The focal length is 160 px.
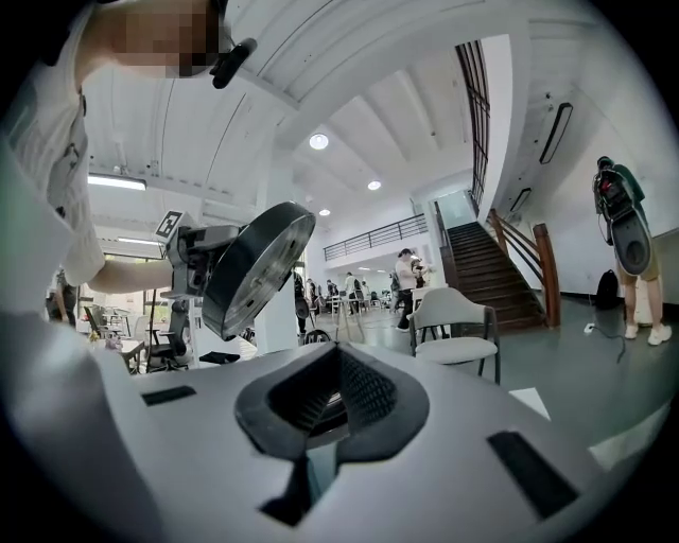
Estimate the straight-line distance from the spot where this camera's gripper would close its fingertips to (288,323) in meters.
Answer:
1.129

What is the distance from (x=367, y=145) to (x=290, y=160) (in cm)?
527.0

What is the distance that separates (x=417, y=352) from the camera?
0.763m

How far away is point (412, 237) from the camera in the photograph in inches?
234.52

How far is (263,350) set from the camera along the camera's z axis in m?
0.999

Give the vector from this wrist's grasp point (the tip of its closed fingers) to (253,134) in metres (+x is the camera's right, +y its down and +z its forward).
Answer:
(-0.974, -1.557, 1.280)

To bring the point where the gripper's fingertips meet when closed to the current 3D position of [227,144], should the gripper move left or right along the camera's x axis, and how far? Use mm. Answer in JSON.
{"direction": "left", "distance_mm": 1341}

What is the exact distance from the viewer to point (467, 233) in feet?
13.411

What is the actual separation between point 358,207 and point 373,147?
9.397 ft

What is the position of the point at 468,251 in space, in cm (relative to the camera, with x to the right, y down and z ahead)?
(329.4, -36.0, 343.6)

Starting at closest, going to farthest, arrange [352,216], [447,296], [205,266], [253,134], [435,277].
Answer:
[205,266], [447,296], [253,134], [435,277], [352,216]

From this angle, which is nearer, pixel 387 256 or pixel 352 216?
pixel 387 256

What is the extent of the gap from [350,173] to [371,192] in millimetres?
1418

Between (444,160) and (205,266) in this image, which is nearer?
(205,266)

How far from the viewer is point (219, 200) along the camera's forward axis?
221.1cm

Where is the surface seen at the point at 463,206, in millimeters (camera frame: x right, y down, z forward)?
(4678, -2259, 4967)

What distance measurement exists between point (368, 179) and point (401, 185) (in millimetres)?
1506

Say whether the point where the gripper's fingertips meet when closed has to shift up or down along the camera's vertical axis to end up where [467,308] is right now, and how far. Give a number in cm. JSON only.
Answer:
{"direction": "down", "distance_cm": 23.0}

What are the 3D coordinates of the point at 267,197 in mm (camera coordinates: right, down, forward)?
(-568, -545, 1162)

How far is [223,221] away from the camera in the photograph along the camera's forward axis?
4.410 feet

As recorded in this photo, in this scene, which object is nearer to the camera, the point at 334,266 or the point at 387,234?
the point at 387,234

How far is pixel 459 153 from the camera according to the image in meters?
4.652

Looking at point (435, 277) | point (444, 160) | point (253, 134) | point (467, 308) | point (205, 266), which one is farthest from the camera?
point (444, 160)

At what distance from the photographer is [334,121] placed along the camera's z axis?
4.066m

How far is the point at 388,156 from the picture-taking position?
559.0cm

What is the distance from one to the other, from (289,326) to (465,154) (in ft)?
25.980

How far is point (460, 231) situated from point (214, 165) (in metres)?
6.275
